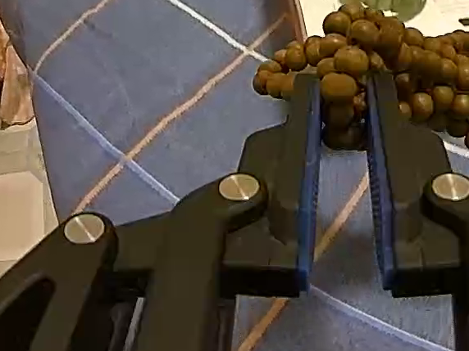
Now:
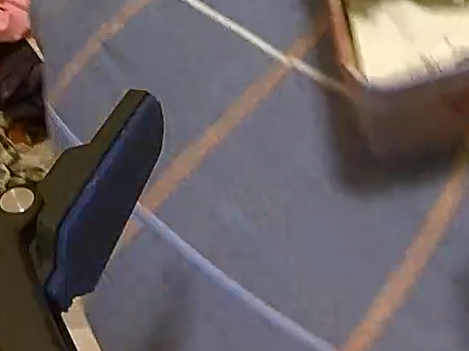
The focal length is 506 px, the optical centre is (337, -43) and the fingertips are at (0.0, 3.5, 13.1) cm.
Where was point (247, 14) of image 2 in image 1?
[212, 10]
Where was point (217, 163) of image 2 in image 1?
[189, 124]
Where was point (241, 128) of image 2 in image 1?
[210, 101]
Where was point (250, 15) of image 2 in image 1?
[215, 12]
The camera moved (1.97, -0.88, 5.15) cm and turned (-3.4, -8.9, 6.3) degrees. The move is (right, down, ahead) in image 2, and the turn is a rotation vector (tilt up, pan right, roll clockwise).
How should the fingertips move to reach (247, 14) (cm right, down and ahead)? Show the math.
Match in image 1: (212, 10)
Lens distortion: small
With the camera's turn undone = (212, 10) rotated by (3.4, 8.9, -6.3) degrees = (298, -12)
Parallax in x = 298 - 247 = 51 px
Pixels from centre = 298 - 337 = -39 px
Depth = (focal length * move right - pixels from centre * move ahead) / parallax = (506 * 1.97 - (-39) * 5.15) / 51 = (996.82 - (-200.85)) / 51 = 1197.67 / 51 = 23.5 cm
Right of the camera = (x - centre x) * depth / focal length = (247 - 337) * 23.5 / 506 = -4.2 cm
Down from the camera = (y - centre y) * depth / focal length = (14 - (-43)) * 23.5 / 506 = 2.6 cm
Offset = (right, down, depth) - fingertips = (-4.2, 2.6, 23.5) - (0.0, 3.5, 13.1) = (-4.2, -0.9, 10.4) cm
Between the fingers? no
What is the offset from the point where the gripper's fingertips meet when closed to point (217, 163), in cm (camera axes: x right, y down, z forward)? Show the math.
Match in image 1: (189, 124)
Lens distortion: noticeable, but triangulation still works here
With the camera's turn undone = (189, 124) rotated by (3.4, 8.9, -6.3) degrees = (289, 97)
Parallax in x = 289 - 217 = 72 px
Pixels from centre = 289 - 337 = -48 px
Depth = (focal length * move right - pixels from centre * move ahead) / parallax = (506 * 1.97 - (-48) * 5.15) / 72 = (996.82 - (-247.2)) / 72 = 1244.02 / 72 = 17.3 cm
Right of the camera ~ -4.4 cm
Down from the camera ~ 7.6 cm
Offset = (right, down, depth) - fingertips = (-4.4, 7.6, 17.3) - (0.0, 3.5, 13.1) = (-4.4, 4.1, 4.2) cm
Between the fingers? no
